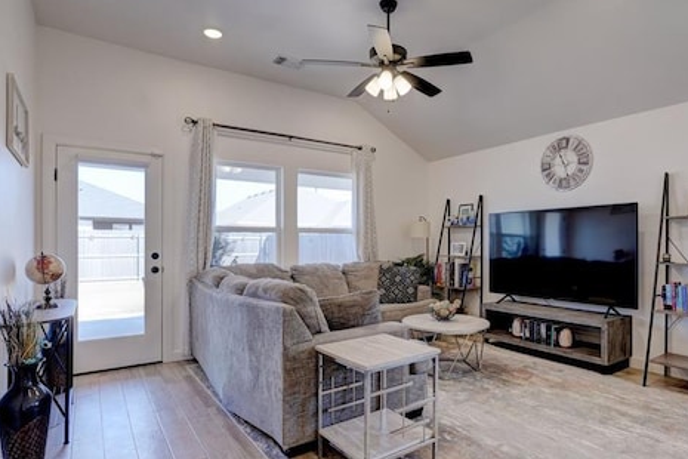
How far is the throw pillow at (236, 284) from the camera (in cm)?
317.8
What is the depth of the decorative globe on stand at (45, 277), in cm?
264.1
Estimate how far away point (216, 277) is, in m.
3.861
